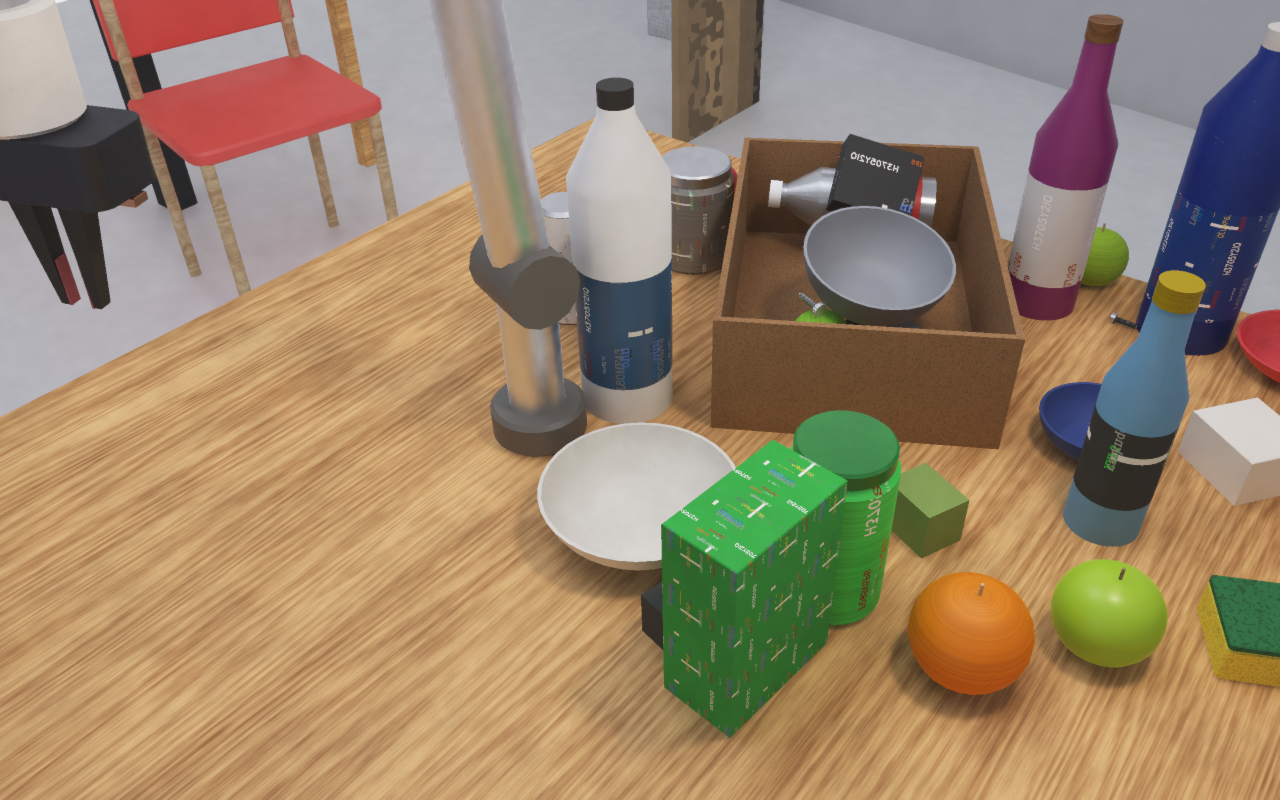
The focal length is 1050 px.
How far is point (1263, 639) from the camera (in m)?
0.724
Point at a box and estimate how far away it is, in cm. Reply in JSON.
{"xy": [1236, 449], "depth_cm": 86.6}
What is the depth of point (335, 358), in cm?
108.4
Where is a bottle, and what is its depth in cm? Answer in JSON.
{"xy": [622, 262], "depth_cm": 88.0}
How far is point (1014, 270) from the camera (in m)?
1.099
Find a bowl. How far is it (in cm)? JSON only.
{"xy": [877, 265], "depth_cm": 107.2}
